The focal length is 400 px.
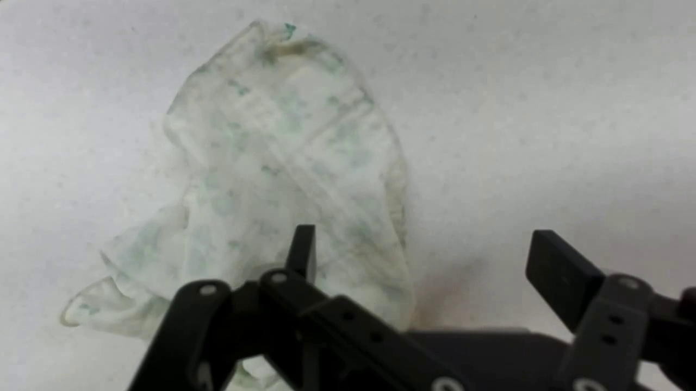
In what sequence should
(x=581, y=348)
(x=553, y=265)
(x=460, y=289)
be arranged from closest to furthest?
(x=581, y=348), (x=553, y=265), (x=460, y=289)

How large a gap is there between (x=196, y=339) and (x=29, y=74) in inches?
7.32

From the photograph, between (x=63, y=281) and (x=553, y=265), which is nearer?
(x=553, y=265)

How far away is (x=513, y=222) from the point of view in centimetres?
21.2

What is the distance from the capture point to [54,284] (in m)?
0.238

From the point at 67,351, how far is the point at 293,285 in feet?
0.753

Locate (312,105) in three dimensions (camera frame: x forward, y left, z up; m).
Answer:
(0.190, 0.018, 0.044)

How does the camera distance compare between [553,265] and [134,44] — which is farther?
[134,44]

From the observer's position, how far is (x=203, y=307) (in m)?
0.100

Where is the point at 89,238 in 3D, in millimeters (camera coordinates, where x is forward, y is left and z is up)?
(226, 147, -23)

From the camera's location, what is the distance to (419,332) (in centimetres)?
9.8

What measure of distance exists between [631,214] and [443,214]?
97 mm

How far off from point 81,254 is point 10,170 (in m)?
0.057

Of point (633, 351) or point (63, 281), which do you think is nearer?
point (633, 351)

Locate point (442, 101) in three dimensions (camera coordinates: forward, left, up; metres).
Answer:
(0.192, -0.045, 0.046)

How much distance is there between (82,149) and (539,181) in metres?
0.236

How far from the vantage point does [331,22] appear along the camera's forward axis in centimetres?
18.2

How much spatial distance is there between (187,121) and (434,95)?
0.118 meters

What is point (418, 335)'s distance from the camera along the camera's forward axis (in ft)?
0.310

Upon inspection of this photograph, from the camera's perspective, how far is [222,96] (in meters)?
0.190

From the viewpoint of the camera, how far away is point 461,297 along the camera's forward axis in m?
0.230

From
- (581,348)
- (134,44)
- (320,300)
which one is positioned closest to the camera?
(581,348)

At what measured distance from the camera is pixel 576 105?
191 mm
